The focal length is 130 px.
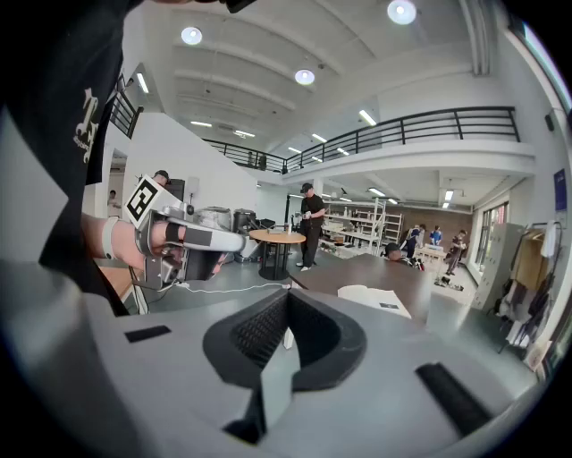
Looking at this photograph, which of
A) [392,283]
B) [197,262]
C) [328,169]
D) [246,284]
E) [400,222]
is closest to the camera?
[197,262]

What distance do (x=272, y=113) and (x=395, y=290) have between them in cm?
755.6

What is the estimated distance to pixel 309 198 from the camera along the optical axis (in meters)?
2.487

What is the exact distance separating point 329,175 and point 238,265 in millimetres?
3542

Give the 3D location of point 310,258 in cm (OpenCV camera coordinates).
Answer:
(43.4, 69.5, 258.5)

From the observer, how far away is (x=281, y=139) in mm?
6703

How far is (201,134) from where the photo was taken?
6.788m

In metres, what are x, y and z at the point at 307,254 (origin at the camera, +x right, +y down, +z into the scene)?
(0.379, 0.603, 2.582)

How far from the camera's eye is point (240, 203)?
4094 millimetres

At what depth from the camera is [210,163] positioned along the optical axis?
3.364 m

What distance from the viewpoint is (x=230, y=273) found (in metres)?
2.229

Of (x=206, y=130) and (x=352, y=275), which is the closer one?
(x=352, y=275)

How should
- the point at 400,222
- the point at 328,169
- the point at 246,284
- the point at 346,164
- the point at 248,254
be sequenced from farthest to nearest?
the point at 400,222 > the point at 328,169 > the point at 346,164 > the point at 248,254 > the point at 246,284

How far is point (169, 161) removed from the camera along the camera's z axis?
2.673 metres

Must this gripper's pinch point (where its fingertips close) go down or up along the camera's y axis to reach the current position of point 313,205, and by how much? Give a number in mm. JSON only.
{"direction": "up", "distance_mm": 390}

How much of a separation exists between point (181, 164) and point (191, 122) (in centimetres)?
554.6

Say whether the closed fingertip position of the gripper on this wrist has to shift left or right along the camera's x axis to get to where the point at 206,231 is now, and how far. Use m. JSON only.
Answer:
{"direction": "left", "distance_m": 0.099}

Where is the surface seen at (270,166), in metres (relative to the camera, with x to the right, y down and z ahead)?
(-0.916, -2.874, 6.513)

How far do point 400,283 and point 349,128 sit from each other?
6991 mm

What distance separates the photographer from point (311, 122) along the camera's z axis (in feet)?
15.780

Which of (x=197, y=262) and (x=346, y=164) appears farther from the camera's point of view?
(x=346, y=164)

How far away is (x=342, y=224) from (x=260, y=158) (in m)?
4.726

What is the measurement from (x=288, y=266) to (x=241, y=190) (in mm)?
2713

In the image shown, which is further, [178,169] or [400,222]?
[400,222]

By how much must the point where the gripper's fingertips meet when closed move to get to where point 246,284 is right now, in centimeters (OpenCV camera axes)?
(-65.1, 90.3, 184.4)

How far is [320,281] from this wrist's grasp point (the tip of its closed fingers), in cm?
82.0

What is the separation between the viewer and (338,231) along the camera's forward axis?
12.388 ft
